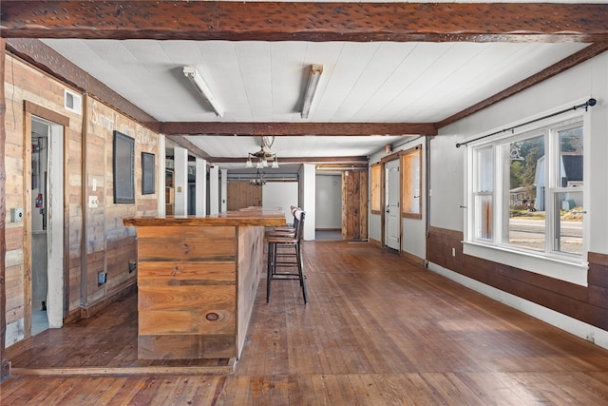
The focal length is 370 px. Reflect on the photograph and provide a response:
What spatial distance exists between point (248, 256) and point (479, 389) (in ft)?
6.57

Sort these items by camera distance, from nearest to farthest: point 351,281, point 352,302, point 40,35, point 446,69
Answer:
point 40,35 < point 446,69 < point 352,302 < point 351,281

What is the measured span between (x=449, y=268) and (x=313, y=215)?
17.0 feet

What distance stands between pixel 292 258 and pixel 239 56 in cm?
438

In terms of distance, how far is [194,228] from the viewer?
256cm

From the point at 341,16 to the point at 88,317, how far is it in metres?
3.44

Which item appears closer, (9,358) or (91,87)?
(9,358)

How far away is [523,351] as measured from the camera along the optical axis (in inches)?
110

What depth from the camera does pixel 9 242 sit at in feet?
8.59

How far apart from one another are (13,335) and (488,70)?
4.40 m

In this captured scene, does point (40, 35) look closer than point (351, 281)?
Yes

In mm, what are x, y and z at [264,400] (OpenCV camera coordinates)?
(-225, 1127, 2119)

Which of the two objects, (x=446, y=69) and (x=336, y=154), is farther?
(x=336, y=154)

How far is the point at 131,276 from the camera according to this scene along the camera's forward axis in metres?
4.69

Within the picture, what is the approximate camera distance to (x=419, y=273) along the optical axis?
227 inches

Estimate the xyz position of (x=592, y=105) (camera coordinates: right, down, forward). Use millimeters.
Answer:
(2245, -762, 2895)

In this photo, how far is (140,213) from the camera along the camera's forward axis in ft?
15.9

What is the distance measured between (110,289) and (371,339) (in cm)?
288

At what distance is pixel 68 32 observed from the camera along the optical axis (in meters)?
2.22

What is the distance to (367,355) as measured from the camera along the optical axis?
2.73 metres

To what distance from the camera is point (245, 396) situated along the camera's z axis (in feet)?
7.12

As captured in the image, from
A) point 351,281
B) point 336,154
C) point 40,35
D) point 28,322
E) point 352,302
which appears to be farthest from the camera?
point 336,154

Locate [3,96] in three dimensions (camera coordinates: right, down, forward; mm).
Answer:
(-1877, -664, 2320)
